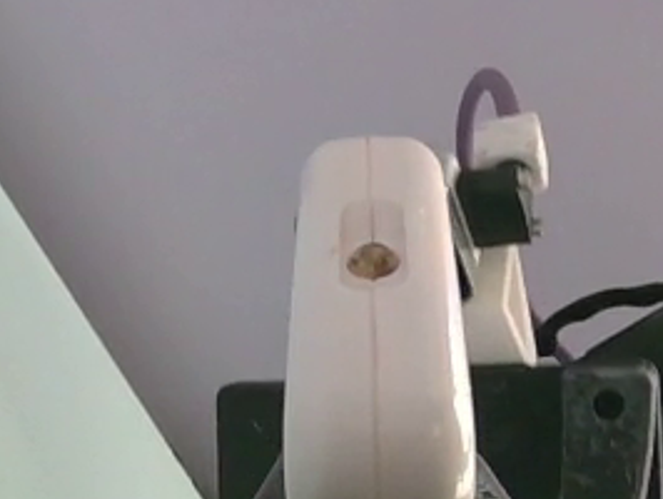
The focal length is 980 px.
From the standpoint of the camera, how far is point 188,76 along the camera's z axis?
0.74 meters

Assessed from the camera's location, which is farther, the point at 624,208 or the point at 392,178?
the point at 624,208

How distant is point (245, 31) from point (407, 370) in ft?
2.17

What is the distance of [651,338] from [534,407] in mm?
88

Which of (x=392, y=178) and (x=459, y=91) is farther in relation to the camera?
(x=459, y=91)

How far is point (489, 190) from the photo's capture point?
0.850 feet

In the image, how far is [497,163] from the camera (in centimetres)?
26.7

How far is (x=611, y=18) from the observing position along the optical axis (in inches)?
27.11

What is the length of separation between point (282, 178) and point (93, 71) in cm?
16.0

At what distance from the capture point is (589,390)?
0.767 feet

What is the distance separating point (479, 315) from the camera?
0.27 meters

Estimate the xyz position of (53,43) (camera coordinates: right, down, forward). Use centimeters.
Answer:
(-20.3, -15.0, 74.7)

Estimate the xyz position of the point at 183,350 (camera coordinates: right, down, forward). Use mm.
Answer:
(-120, 84, 804)

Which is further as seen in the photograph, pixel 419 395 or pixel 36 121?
pixel 36 121

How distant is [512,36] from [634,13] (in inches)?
3.41

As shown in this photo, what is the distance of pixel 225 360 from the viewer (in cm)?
80.3

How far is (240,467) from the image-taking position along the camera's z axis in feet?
0.84
